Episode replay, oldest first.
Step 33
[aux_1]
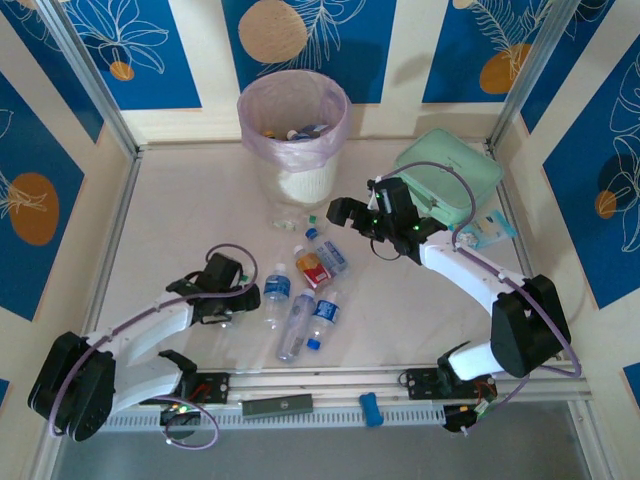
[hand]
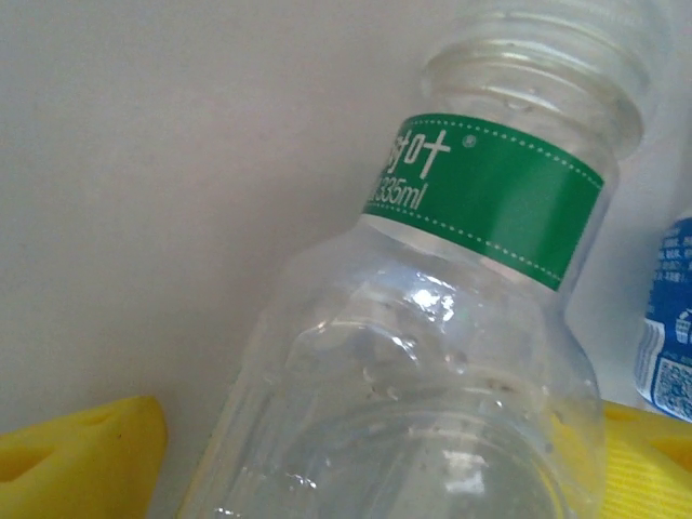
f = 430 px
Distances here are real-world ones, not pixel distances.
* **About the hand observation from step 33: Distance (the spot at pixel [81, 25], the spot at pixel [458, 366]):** 10.5 cm
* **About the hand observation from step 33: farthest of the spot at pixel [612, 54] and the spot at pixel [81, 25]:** the spot at pixel [612, 54]
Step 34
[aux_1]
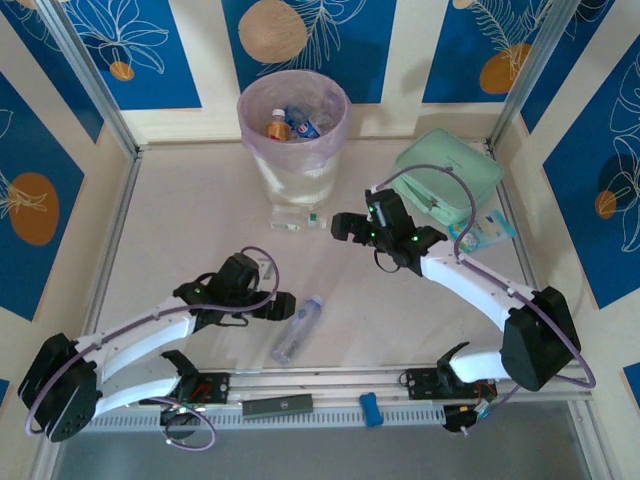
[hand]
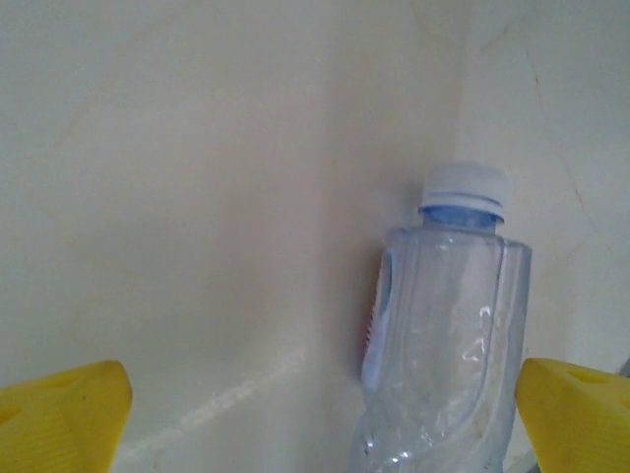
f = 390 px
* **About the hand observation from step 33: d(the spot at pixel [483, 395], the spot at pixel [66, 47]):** 11.0 cm
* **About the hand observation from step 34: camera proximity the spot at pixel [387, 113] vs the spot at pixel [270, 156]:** the spot at pixel [270, 156]
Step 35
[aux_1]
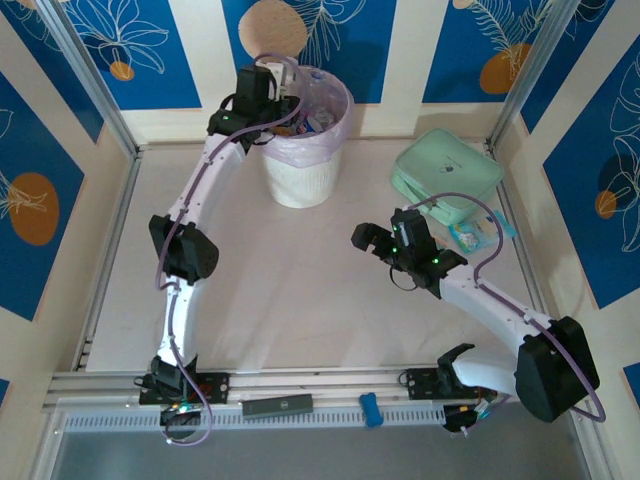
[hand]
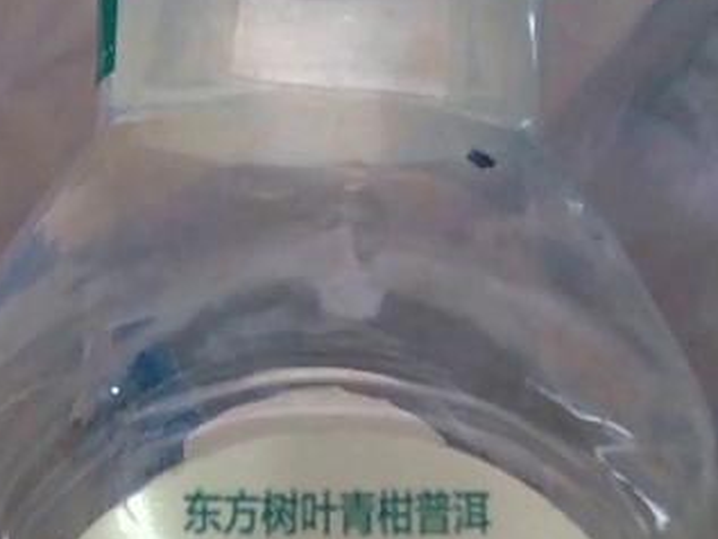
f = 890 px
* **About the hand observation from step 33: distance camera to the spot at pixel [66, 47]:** 9.0 cm
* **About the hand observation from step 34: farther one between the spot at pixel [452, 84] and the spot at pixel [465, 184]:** the spot at pixel [452, 84]
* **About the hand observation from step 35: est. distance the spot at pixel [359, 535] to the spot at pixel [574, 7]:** 14.9 cm
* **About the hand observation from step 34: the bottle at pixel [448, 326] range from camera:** 13.6 cm
